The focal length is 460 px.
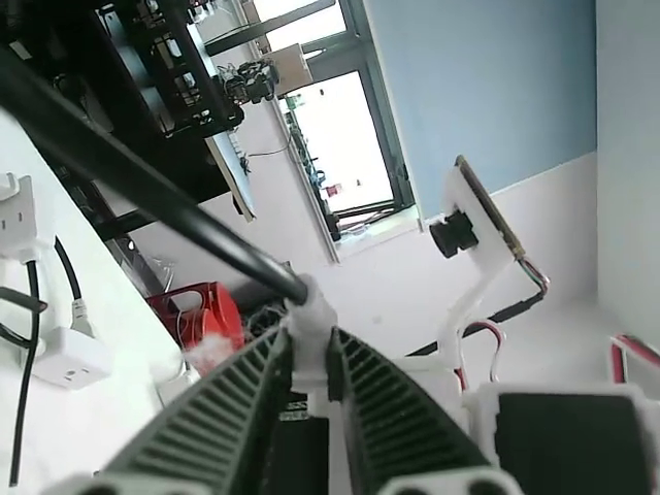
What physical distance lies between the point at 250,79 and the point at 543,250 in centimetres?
196.3

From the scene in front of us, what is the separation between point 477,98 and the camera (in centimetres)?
205.5

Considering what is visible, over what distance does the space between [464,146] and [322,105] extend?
0.679 m

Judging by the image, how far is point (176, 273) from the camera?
220.3 cm

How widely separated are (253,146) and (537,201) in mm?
1453

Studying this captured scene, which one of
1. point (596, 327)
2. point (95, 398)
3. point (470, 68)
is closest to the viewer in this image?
point (95, 398)

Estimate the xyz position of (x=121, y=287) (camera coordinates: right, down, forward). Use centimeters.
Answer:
(-20.4, 3.7, 45.2)

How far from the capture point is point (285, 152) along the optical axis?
2.070m

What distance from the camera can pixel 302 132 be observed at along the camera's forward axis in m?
2.120

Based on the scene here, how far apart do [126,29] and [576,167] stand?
2112mm

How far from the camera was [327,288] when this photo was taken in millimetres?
2382

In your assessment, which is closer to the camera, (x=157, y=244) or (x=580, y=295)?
(x=157, y=244)

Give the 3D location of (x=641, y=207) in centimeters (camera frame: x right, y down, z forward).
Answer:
(144.7, -19.1, 217.1)

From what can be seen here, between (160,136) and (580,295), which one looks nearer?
(160,136)

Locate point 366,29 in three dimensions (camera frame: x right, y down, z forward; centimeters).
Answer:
(14.5, -90.4, 192.0)

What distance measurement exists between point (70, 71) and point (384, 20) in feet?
3.886

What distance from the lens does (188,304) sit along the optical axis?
6.635 ft

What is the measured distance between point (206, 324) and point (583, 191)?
6.476 feet

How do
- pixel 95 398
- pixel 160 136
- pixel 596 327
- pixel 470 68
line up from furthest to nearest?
pixel 596 327
pixel 470 68
pixel 160 136
pixel 95 398

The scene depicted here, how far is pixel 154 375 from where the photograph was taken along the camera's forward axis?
43.5 cm

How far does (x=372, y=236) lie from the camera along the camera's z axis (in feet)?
7.582

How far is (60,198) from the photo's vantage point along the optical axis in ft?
1.348

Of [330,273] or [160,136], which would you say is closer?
[160,136]
